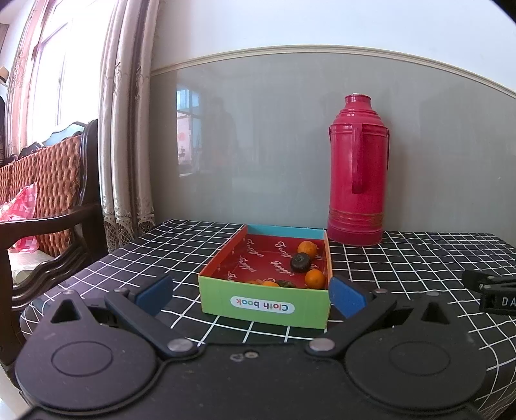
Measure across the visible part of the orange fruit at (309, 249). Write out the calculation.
Actual span ≈ 4.0 cm
Edges: (299, 244), (317, 253)
Span in pixels = √((317 − 299)² + (253 − 244)²) = 20 px
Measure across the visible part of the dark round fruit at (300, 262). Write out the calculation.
Actual span ≈ 3.6 cm
Edges: (290, 262), (310, 262)
Span in pixels = 310 − 290 = 20 px
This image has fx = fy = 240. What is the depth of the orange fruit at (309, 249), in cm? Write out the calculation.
Distance = focal length × actual span ÷ span in pixels = 240 × 4.0 ÷ 20 = 48.0 cm
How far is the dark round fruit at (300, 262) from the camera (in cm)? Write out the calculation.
Distance = focal length × actual span ÷ span in pixels = 240 × 3.6 ÷ 20 = 43.2 cm
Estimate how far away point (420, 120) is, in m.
0.55
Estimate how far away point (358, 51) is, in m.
0.55
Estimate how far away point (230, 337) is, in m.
0.27
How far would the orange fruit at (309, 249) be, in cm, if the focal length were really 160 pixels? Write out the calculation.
Distance = focal length × actual span ÷ span in pixels = 160 × 4.0 ÷ 20 = 32.0 cm
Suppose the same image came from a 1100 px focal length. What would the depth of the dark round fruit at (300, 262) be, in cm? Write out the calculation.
Distance = focal length × actual span ÷ span in pixels = 1100 × 3.6 ÷ 20 = 198.0 cm
